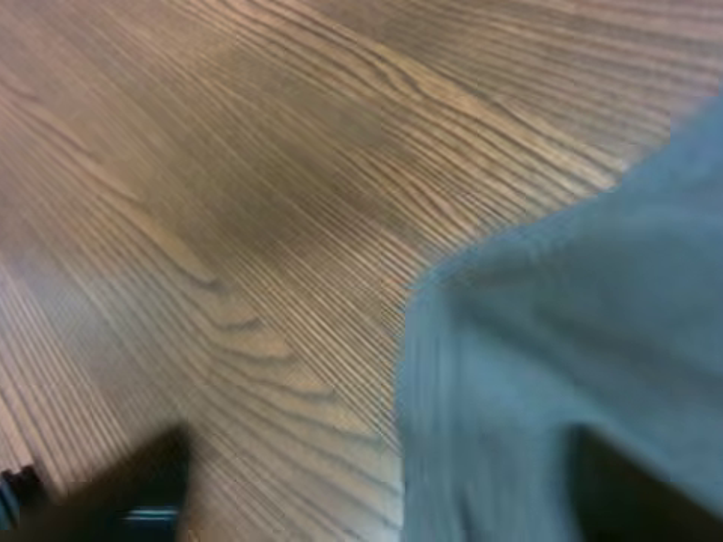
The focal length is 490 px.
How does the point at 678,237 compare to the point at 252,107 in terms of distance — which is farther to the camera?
the point at 252,107

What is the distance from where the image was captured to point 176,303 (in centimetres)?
30.6

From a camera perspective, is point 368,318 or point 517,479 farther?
point 368,318

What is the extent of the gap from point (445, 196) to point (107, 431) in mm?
263

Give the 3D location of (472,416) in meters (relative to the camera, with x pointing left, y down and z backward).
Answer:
(-0.049, 0.065, -0.216)

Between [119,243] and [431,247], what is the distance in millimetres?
224

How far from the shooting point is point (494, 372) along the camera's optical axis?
213 millimetres

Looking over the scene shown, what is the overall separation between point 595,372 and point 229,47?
282 mm

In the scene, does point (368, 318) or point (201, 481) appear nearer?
point (368, 318)

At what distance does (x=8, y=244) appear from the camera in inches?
15.78

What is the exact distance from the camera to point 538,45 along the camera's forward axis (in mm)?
221

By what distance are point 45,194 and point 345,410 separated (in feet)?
0.998

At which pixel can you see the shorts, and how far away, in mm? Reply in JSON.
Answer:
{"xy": [652, 301], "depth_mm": 188}

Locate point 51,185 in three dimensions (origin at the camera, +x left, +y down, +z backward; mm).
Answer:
(239, -66, -383)

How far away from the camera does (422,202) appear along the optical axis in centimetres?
23.8

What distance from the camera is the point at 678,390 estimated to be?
0.593 ft

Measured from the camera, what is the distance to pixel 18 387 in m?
0.371

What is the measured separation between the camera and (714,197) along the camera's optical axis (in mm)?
182
